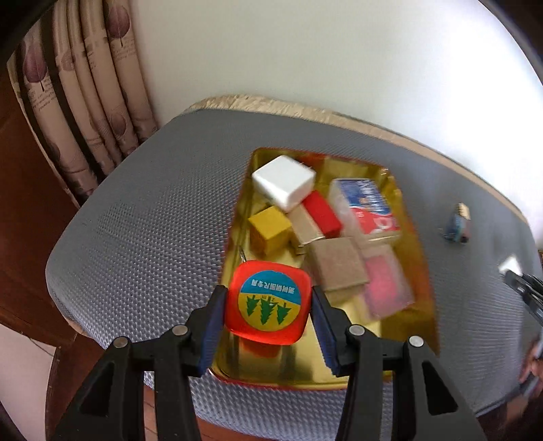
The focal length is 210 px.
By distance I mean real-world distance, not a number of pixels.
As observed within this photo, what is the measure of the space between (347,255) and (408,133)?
1.581 feet

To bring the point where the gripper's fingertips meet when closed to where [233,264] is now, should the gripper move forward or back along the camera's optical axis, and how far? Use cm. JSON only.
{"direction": "forward", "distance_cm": 4.4}

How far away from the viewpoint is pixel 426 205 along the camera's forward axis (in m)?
0.268

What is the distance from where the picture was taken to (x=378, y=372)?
51 mm

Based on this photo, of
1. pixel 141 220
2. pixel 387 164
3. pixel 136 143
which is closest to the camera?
pixel 141 220

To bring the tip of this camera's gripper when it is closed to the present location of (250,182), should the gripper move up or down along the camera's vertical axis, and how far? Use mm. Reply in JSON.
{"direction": "up", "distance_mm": 89}

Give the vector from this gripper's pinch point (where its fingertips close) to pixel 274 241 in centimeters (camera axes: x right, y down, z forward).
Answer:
(0.6, -2.7, 6.5)

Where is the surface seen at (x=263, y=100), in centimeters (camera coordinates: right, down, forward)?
(-1.0, -33.6, 44.7)

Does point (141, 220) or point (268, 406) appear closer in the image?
point (268, 406)

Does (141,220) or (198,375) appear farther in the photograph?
(141,220)

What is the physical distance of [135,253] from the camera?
0.685ft

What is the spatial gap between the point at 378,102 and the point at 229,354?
0.568 m

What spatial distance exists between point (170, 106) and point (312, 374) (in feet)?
2.548

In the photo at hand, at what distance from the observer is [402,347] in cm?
6.4

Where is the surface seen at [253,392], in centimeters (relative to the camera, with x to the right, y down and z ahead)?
(-1.2, 13.4, 13.9)

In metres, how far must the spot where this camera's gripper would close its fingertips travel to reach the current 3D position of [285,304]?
0.029

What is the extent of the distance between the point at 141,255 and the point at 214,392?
0.543 ft

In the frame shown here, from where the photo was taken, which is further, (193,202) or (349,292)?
(193,202)

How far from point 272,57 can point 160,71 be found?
36.6 cm

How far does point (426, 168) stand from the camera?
0.330m

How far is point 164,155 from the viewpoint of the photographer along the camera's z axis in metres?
0.317

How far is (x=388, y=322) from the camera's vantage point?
0.170 meters

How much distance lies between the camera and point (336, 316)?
0.282 feet

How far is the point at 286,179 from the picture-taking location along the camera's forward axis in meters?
0.207

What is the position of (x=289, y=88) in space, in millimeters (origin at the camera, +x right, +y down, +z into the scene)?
(55, -367, 433)

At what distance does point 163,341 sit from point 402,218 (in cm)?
24.0

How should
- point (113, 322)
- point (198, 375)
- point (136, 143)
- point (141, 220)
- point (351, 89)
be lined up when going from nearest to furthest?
point (198, 375)
point (113, 322)
point (141, 220)
point (351, 89)
point (136, 143)
